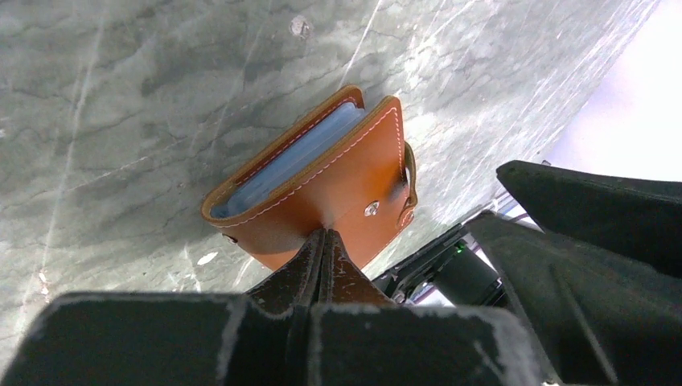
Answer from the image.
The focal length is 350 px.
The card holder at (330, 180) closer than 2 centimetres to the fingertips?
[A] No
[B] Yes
A
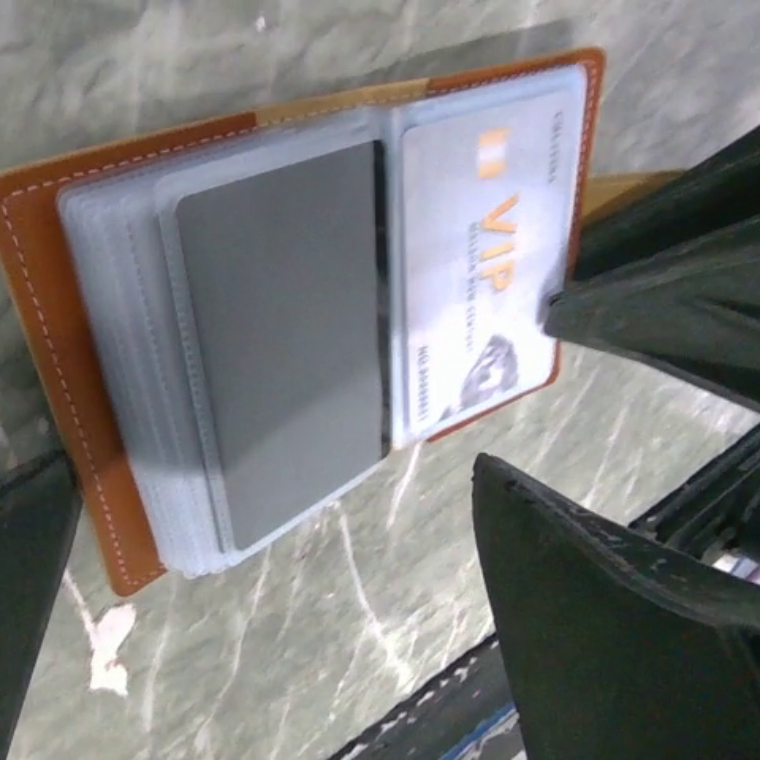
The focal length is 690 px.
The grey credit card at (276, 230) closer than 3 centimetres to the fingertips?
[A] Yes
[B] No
B
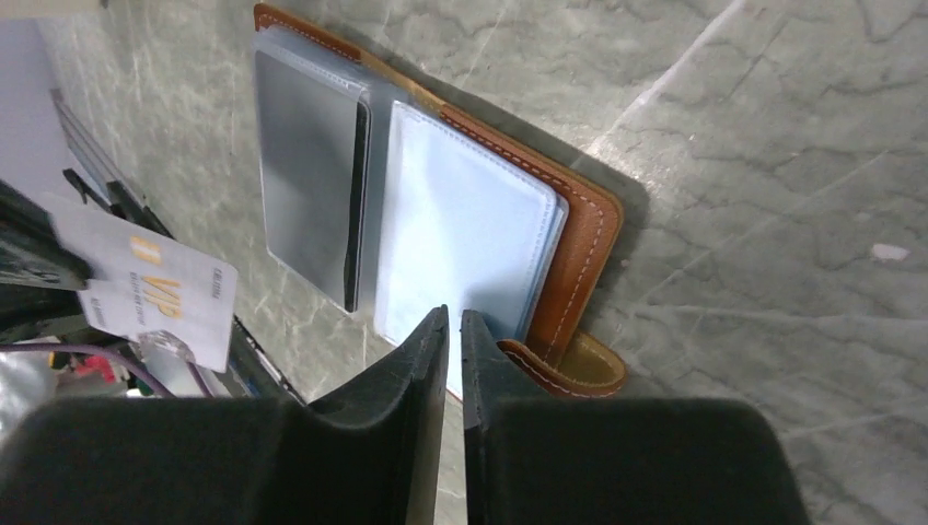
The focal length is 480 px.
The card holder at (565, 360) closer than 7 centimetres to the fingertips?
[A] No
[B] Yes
B
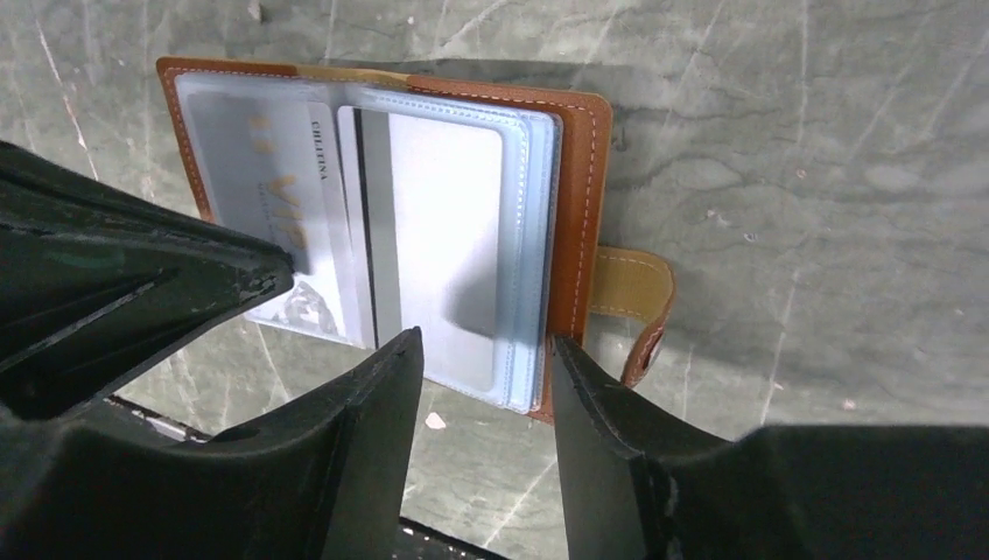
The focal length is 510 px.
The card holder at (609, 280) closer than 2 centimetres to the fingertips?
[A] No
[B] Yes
A
